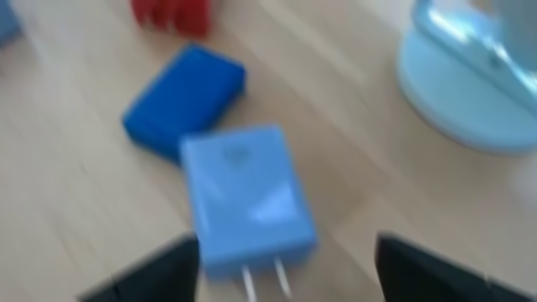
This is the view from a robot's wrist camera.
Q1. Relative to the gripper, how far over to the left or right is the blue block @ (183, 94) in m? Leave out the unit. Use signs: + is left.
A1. 0.05

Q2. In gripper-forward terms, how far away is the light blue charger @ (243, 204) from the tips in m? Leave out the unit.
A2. 0.03

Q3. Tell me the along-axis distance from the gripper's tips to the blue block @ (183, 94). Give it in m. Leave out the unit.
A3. 0.08

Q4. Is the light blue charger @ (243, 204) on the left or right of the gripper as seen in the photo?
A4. left

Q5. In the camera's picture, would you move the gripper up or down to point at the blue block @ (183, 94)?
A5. up

